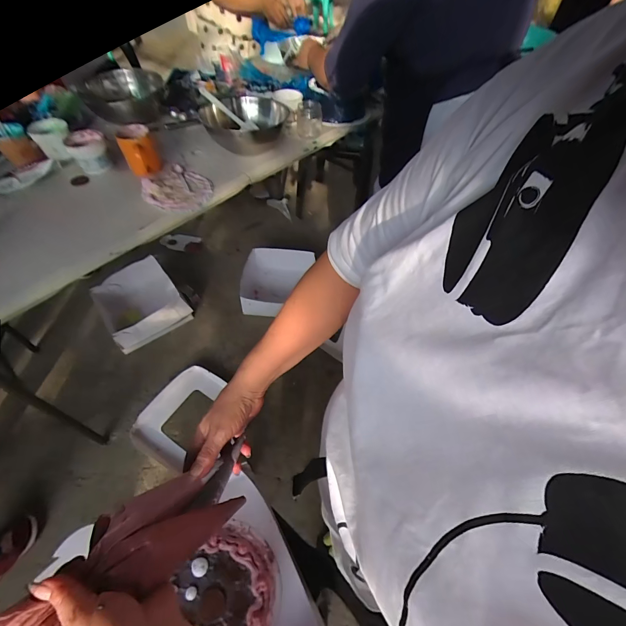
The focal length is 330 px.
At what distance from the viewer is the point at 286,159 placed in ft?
3.14

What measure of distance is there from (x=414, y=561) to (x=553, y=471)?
3.49 inches

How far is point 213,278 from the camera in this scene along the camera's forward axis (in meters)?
1.60

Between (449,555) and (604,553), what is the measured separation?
6.6cm

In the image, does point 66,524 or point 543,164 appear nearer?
point 543,164

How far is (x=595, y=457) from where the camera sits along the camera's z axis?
12.6 cm

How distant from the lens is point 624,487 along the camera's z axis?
116mm

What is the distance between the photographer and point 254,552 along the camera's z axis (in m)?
0.60

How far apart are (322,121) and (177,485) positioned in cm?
104.7

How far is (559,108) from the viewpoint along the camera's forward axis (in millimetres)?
162

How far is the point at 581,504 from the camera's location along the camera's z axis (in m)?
0.12

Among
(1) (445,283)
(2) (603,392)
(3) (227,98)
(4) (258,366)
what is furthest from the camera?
(3) (227,98)

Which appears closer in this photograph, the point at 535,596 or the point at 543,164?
the point at 535,596

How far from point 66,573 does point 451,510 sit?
0.31 metres

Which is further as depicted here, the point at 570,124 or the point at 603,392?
the point at 570,124

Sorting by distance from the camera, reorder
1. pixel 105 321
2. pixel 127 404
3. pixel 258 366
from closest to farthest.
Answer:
pixel 258 366 → pixel 127 404 → pixel 105 321

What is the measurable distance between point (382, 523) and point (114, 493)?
120.8 cm

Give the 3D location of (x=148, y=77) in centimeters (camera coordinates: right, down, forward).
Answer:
(-52.0, -74.1, 102.8)

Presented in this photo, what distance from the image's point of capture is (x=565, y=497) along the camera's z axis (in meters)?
0.13

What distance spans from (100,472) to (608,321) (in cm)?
136.2

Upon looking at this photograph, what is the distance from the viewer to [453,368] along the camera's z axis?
182mm

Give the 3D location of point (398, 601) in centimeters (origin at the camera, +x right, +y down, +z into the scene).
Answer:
(4.7, 15.8, 17.8)

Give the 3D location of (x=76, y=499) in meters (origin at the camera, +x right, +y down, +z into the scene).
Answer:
(-0.751, 0.594, 1.038)
